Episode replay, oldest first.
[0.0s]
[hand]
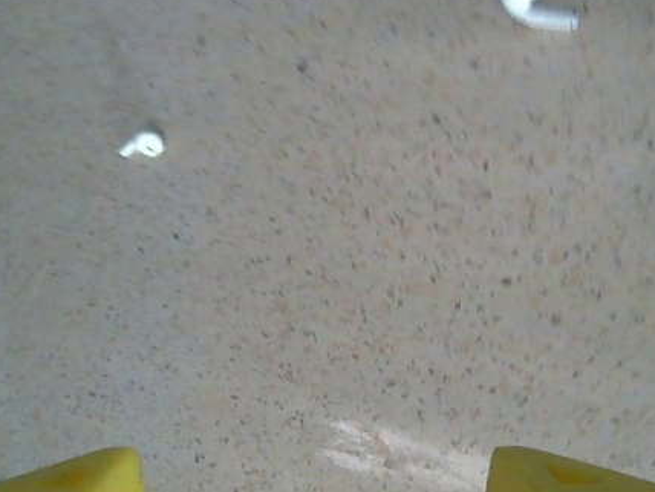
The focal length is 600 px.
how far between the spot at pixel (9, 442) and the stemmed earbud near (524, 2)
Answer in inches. 16.5
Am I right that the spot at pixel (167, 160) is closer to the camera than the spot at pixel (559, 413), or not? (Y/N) N
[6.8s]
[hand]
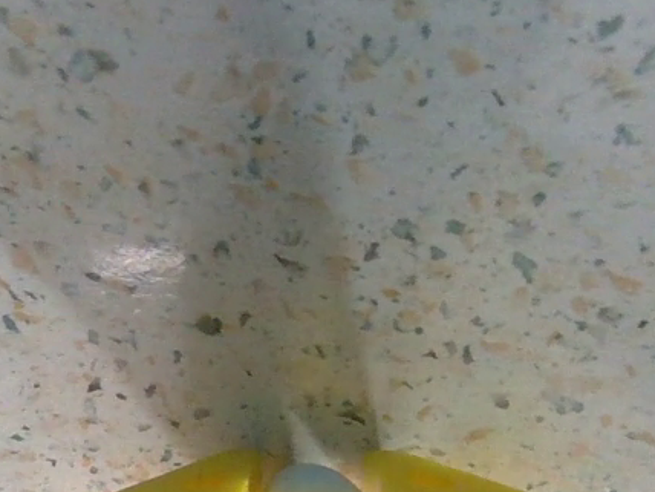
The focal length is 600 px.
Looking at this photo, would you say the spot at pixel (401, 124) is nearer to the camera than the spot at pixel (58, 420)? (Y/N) Y
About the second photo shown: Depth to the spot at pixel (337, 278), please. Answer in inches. 3.0
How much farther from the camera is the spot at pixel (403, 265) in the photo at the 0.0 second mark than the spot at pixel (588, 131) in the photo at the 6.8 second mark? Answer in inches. 8.0
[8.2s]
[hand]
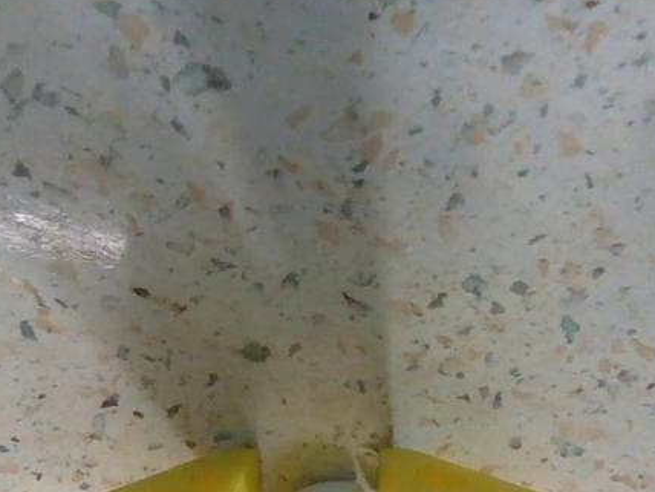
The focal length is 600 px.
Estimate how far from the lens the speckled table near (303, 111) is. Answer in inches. 2.6
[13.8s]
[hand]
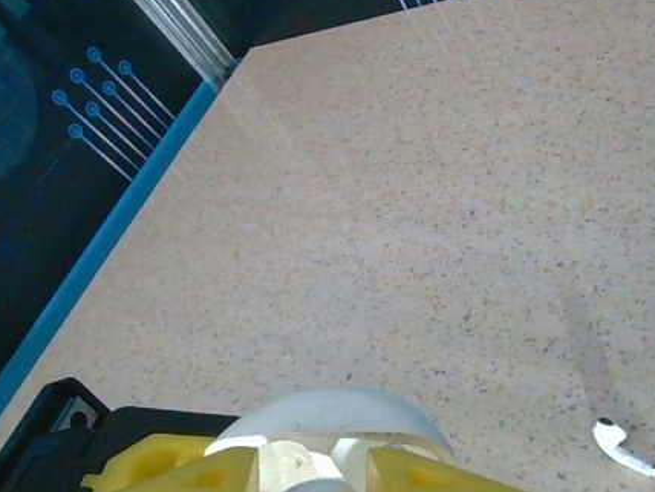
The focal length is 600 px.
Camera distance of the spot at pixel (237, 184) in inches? 24.4
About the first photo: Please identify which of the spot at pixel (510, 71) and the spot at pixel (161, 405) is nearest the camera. spot at pixel (510, 71)
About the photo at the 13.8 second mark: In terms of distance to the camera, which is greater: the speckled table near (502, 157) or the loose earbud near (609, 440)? speckled table
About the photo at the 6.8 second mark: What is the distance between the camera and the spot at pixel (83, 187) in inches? 3.0
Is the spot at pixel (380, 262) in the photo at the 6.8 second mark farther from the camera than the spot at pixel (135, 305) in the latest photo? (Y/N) N
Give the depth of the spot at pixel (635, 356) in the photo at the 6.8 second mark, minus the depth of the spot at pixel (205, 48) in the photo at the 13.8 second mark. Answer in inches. -30.0
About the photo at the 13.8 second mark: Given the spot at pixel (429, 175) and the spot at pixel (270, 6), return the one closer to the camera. spot at pixel (429, 175)
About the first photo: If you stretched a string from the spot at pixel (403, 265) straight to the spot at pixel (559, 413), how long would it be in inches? 3.5
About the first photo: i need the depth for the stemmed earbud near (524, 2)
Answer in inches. 9.2
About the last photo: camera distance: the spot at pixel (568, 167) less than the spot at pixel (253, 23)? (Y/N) Y
